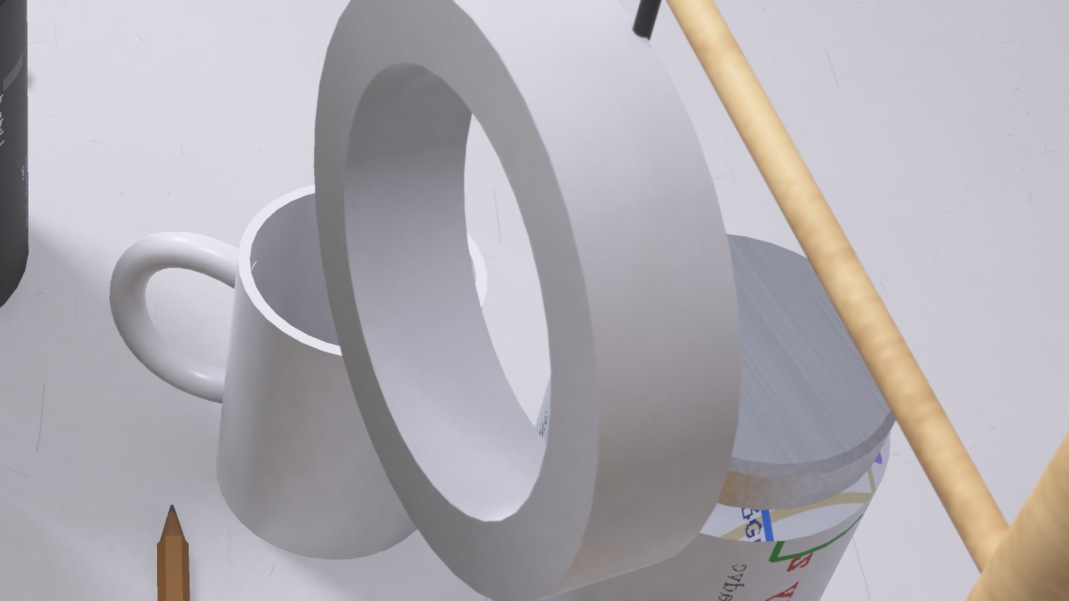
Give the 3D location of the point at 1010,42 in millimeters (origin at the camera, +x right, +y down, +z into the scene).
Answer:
(198, -107, 765)

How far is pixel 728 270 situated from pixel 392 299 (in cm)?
9.1

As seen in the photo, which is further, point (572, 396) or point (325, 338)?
point (325, 338)

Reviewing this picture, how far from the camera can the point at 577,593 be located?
423 millimetres

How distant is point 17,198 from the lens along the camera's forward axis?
1.754 ft

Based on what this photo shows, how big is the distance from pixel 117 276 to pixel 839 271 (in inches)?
12.03

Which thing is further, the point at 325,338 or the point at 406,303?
the point at 325,338

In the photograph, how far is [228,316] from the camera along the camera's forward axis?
576 mm

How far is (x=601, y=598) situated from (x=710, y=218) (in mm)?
174

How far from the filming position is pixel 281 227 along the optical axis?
49.9cm

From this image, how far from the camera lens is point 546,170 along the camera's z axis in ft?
0.84

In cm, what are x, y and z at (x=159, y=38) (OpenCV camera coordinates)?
(-13.5, -9.4, 66.3)

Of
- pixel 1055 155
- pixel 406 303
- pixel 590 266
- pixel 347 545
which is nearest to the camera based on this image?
pixel 590 266

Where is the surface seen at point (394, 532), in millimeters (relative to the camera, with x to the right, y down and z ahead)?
(-40, 66, 522)

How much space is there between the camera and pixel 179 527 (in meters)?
0.51

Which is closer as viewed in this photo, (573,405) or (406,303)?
(573,405)

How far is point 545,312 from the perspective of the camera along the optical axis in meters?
0.27

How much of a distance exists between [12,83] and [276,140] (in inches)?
5.73

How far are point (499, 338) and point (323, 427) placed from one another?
0.12 metres

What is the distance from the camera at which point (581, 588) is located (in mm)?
421

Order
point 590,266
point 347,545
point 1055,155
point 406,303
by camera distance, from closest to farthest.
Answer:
point 590,266 < point 406,303 < point 347,545 < point 1055,155

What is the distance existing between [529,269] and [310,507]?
0.14 meters

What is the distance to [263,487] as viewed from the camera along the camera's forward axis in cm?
50.5
